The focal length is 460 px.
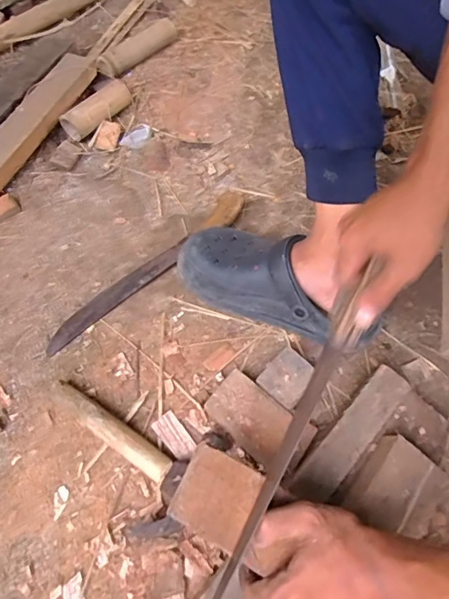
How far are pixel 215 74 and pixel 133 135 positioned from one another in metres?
0.244

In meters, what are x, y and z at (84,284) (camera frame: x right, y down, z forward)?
(-0.203, -0.023, 0.652)

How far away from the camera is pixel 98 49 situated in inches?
33.80

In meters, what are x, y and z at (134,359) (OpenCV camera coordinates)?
(-0.119, 0.074, 0.610)

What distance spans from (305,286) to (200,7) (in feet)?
2.789

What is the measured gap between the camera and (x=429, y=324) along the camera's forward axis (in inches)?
26.19

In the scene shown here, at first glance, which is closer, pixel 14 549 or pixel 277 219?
pixel 14 549

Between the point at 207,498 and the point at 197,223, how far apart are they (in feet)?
1.365

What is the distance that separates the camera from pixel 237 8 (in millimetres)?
1015

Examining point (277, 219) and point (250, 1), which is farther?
point (250, 1)

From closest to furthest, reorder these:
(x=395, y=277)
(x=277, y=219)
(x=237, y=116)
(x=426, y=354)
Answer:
1. (x=395, y=277)
2. (x=426, y=354)
3. (x=277, y=219)
4. (x=237, y=116)

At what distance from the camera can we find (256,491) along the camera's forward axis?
16.60 inches

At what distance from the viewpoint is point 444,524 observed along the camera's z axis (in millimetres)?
554

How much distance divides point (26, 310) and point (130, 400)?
7.68 inches

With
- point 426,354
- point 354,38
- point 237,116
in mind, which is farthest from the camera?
point 237,116

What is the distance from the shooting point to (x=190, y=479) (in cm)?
41.4

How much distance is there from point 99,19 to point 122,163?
0.454 m

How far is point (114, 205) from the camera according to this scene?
2.348 feet

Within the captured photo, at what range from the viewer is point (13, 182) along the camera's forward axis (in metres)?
0.710

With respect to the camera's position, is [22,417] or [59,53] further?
[59,53]

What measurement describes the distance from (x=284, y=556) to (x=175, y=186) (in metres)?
0.552

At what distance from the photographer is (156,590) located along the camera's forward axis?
1.672 feet

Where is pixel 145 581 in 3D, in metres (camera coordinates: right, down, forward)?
(-0.082, 0.279, 0.512)
